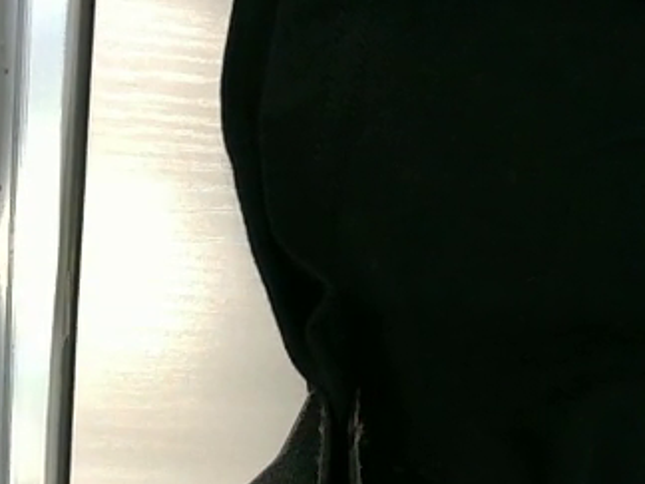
**What depth would a depth sensor at the camera report for the black hem near (614, 192)? Tell me briefly.**
0.174 metres, roughly.

**From this vantage point, how far off is point (608, 249)? Tell me briefly.**
I'd estimate 0.176 metres.

**Work out how far point (295, 339) is from the camera's viewpoint. Tell me briefly.**
0.172 metres.

**Guess how far point (172, 449) is from the lens. Tell me briefly.**
The depth is 0.188 metres.

**What's the range from the camera to point (86, 178)? Tell me briefly.**
That's 0.178 metres.

**Please report the distance between the lens and point (375, 311). Tell me briefly.**
Point (375, 311) sits about 0.174 metres away.

**If I'm looking through this camera, how far away is point (496, 325)? Tell me briefly.**
Maybe 0.177 metres.

**Work out how far point (184, 8) is from the camera's viewpoint. Tell me briefly.**
The camera is 0.176 metres from point (184, 8).

